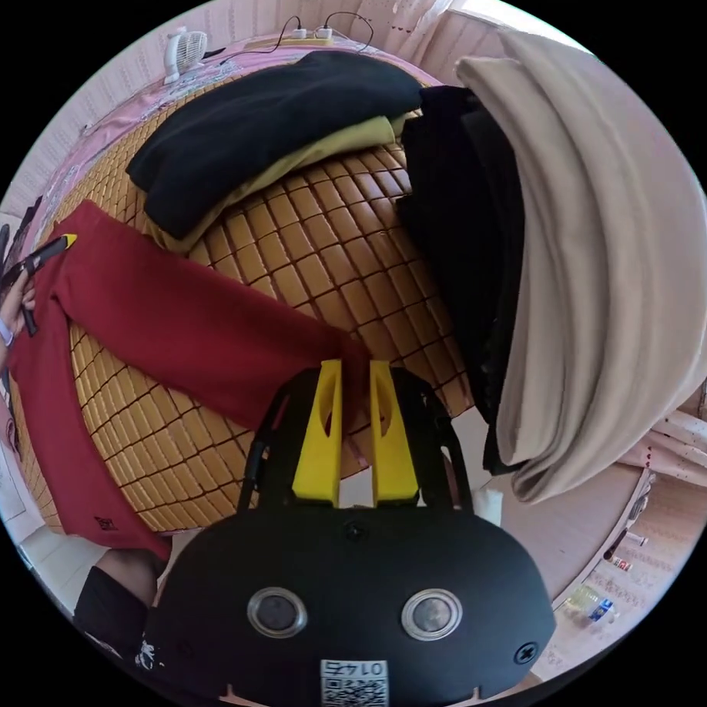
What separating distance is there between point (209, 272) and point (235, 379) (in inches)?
3.25

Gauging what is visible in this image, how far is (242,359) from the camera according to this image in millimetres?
139

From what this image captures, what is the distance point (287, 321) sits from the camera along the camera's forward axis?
143 millimetres

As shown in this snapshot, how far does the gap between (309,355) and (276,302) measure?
4.4 cm

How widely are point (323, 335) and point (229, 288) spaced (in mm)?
76

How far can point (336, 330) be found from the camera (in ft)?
0.498

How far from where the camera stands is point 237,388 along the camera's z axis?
139mm

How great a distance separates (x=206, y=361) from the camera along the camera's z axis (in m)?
0.134

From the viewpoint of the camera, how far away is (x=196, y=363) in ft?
0.435

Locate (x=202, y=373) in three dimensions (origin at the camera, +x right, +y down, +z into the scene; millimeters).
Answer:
(-109, 13, 133)

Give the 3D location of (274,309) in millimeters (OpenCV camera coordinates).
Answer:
(-54, -31, 141)

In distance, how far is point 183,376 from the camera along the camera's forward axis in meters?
0.130

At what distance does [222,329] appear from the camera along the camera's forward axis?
138 mm

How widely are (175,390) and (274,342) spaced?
0.092 m

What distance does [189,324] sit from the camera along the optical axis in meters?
0.134

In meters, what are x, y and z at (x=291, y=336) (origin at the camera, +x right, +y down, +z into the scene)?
(-0.043, -0.012, 0.144)

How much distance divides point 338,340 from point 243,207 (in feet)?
0.461
